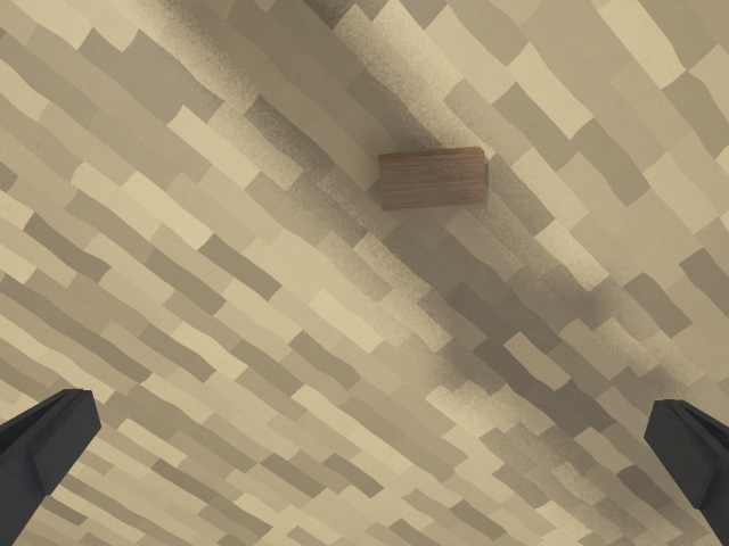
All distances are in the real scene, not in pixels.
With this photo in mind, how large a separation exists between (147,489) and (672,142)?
20.09 inches

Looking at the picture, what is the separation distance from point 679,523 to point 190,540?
46.9cm

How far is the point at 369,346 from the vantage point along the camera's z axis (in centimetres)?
37.9

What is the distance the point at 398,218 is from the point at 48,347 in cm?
29.7

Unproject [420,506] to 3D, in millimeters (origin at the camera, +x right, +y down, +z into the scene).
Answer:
(53, 218, 451)

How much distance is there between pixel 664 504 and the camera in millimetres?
443

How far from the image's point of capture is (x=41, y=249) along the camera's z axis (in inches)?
13.81

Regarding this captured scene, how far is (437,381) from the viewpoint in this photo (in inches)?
15.43

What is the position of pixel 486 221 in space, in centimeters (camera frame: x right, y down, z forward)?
(8.5, -3.6, 33.5)

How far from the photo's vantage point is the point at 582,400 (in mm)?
397

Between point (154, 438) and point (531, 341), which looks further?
point (154, 438)

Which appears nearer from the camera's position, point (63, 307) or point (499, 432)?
point (63, 307)

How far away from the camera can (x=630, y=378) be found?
1.269ft

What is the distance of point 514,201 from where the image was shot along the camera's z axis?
32.9cm

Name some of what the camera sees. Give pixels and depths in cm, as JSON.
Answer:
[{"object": "block", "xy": [432, 178], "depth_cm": 30.4}]

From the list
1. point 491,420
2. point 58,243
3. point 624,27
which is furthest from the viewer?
point 491,420

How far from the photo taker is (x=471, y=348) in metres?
0.378

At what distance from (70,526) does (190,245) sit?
33.7 centimetres
